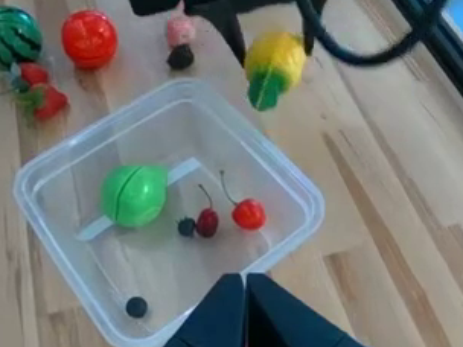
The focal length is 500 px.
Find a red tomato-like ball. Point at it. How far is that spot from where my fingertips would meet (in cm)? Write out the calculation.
Where the fingertips would meet: pixel (244, 295), depth ≈ 10.9 cm
Red tomato-like ball: pixel (89, 32), depth ≈ 47.2 cm
Ahead = object depth - fingertip depth = 47.2 - 10.9 = 36.3 cm
Right of the fingertips ≈ -11.4 cm
Down from the fingertips ≈ -19.0 cm
Distance = √(ahead² + right² + down²) = √(36.3² + (-11.4)² + (-19.0)²) = 42.5 cm
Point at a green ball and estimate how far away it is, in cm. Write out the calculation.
Pixel: (136, 183)
Edge pixels: (101, 197), (165, 197)
Size in pixels = 165 - 101 = 64 px
Actual size ≈ 4.9 cm
Depth = focal length × actual size / size in pixels = 500 × 4.9 / 64 = 38.3 cm
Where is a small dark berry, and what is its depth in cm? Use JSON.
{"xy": [136, 308], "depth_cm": 36.4}
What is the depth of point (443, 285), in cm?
36.9
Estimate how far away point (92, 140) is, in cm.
38.1
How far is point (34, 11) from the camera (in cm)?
55.1
